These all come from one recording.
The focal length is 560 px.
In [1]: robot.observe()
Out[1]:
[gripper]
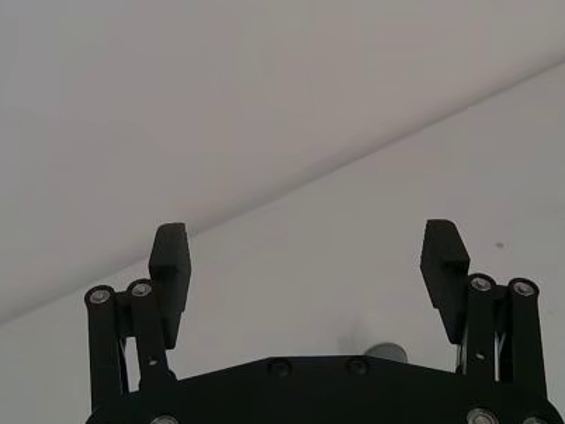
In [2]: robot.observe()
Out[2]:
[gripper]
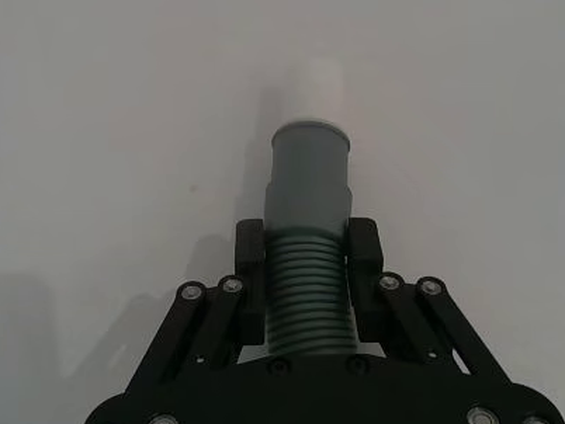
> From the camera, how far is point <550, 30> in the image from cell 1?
57.4 cm
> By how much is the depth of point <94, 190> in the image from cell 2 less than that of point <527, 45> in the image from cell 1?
35.7 cm
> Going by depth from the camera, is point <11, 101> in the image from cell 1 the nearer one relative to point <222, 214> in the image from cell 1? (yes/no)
yes
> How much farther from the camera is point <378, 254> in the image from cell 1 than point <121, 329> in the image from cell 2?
22.3 cm
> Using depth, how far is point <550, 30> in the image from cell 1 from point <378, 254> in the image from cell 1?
35.1 cm
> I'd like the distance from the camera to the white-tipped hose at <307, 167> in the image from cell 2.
17.1 cm
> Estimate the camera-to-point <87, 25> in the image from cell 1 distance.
39.3 cm
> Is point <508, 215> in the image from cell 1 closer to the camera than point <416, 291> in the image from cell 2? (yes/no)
no
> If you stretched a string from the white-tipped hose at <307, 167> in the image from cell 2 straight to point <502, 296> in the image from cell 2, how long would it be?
7.5 cm
